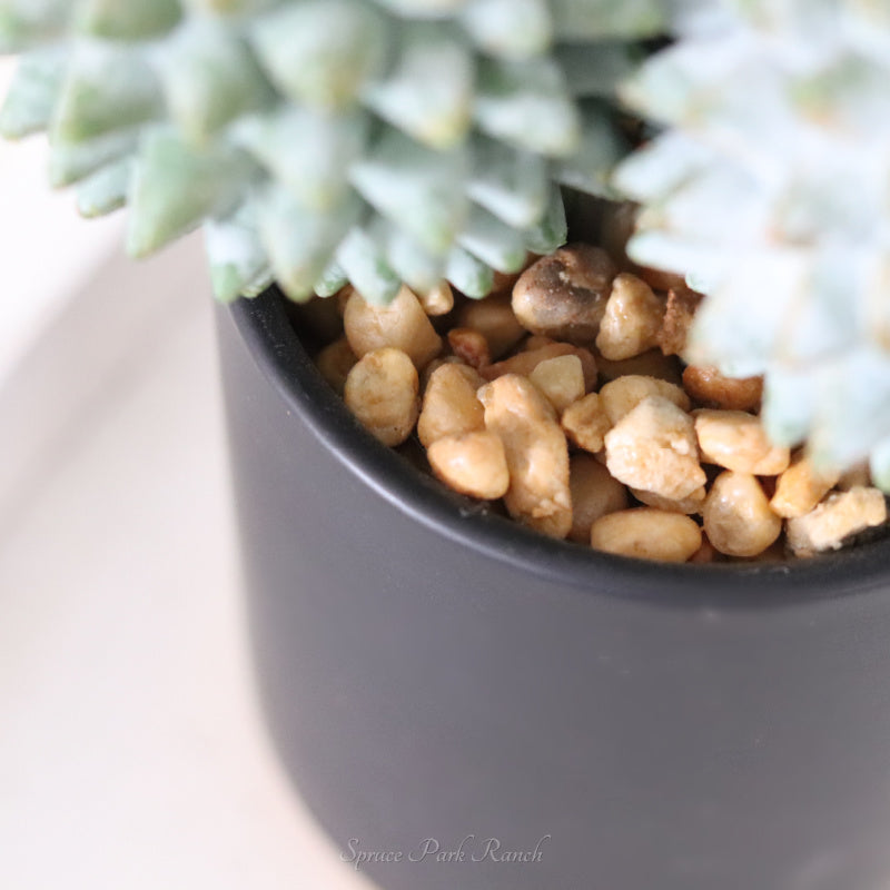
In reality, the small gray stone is 0.5 inches wide.
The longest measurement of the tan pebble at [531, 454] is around 0.7 inches.
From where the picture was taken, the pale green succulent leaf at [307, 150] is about 6.1 inches away.
